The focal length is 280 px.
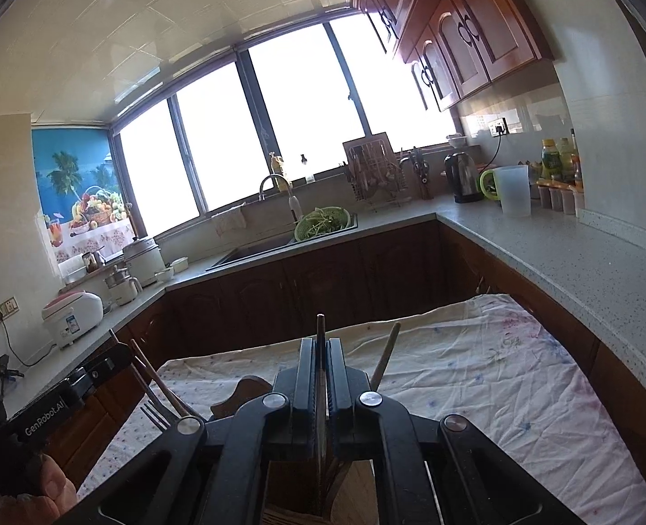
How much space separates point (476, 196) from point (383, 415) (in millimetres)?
1262

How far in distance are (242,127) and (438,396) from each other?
6.597 ft

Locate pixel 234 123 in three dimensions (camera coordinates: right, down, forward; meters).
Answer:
(-0.640, -1.026, 1.780)

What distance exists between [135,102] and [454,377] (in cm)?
272.4

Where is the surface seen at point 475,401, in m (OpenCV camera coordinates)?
(0.195, 0.173, 0.282)

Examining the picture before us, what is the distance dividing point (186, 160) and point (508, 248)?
2134 mm

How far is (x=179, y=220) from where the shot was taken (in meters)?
2.025

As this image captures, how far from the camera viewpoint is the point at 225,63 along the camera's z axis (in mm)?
1585

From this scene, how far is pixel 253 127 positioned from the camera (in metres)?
1.777

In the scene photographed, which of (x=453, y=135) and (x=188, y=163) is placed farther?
(x=188, y=163)

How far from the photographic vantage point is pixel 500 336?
36.7 cm

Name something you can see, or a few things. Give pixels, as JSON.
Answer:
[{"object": "fork", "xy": [156, 415]}]

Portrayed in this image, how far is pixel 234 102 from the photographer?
5.671 feet

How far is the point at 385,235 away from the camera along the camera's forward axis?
1155mm

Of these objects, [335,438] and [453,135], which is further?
[453,135]

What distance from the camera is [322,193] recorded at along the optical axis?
165.6 cm

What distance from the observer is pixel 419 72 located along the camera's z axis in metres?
1.262

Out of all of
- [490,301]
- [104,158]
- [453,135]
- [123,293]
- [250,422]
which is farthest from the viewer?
[104,158]
